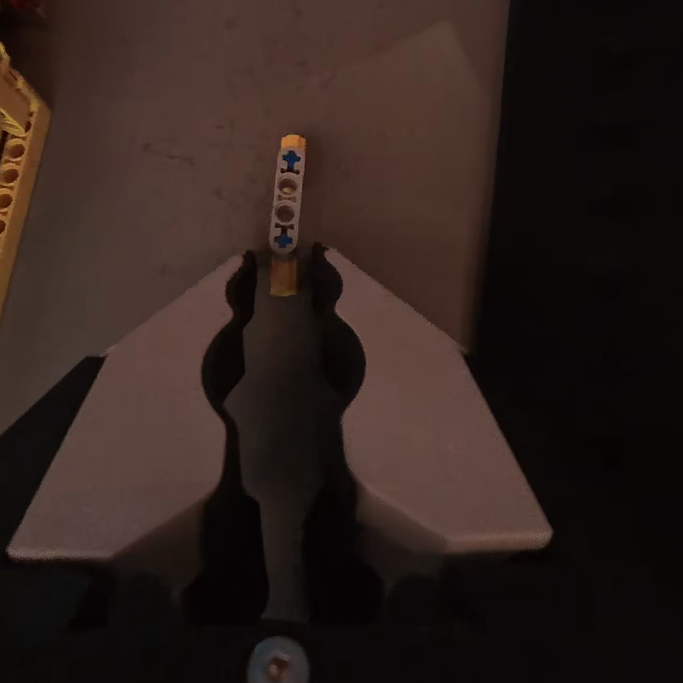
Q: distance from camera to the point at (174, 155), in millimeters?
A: Depth: 156 millimeters.
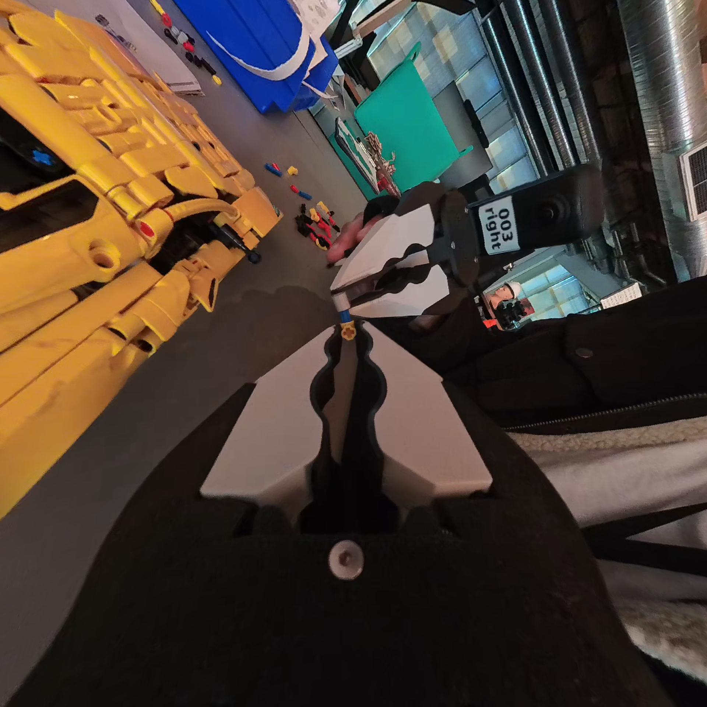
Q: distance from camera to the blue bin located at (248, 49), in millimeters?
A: Depth: 349 millimeters.
